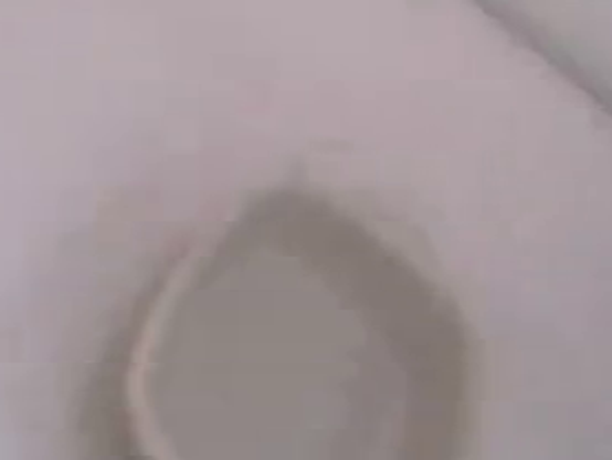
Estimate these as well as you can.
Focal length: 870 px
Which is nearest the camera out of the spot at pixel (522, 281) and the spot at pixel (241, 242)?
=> the spot at pixel (241, 242)
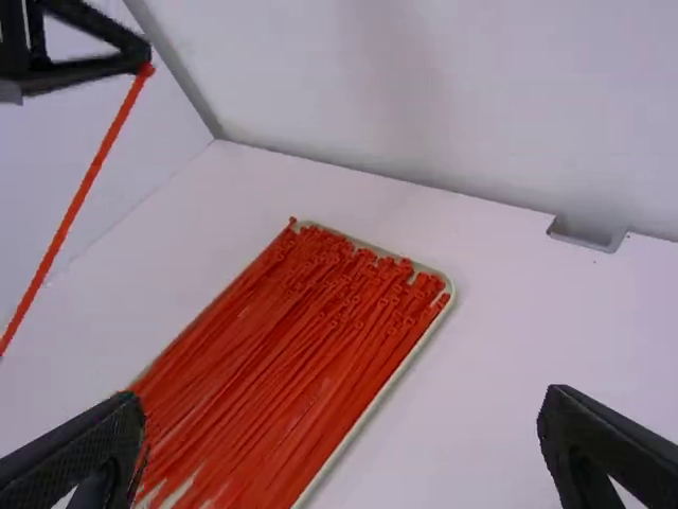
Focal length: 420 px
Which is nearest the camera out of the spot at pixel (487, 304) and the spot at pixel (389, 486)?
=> the spot at pixel (389, 486)
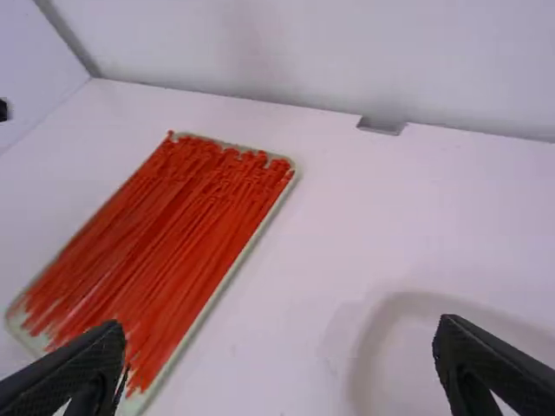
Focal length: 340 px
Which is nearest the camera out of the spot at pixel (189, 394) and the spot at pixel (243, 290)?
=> the spot at pixel (189, 394)
